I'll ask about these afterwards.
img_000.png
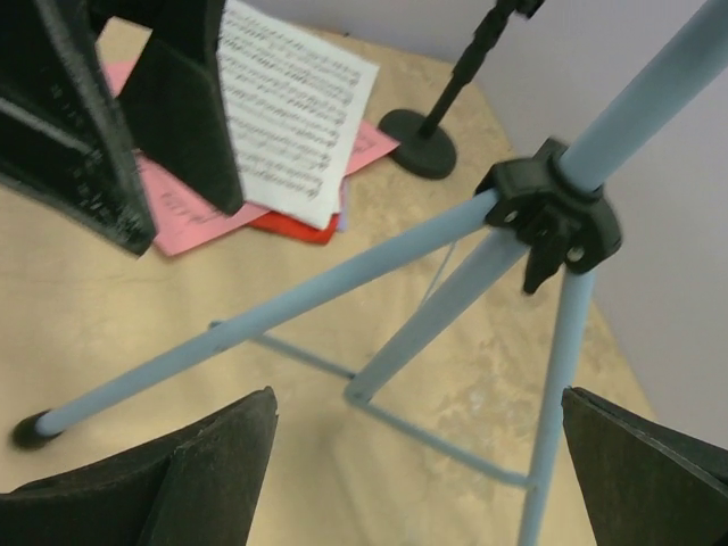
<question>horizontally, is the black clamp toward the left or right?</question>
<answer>Right.</answer>
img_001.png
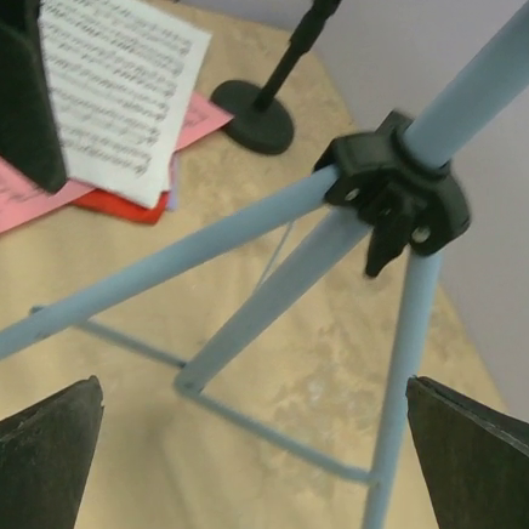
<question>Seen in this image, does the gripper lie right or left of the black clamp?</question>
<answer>Left.</answer>
